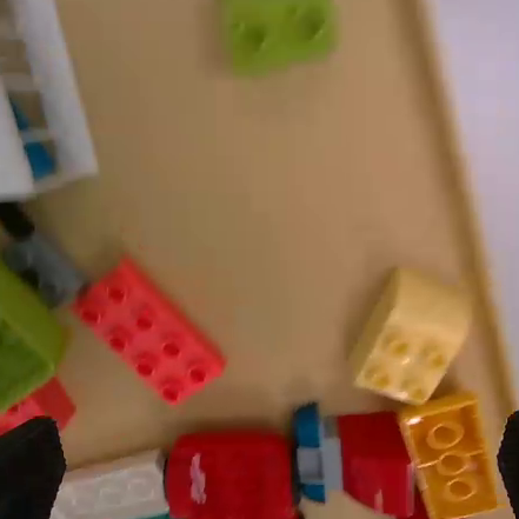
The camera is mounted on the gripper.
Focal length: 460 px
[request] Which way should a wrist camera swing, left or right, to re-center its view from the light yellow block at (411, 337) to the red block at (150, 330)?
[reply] left
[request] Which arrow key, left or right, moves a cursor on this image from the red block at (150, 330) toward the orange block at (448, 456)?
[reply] right
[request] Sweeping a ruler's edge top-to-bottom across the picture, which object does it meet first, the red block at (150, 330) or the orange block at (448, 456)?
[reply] the red block
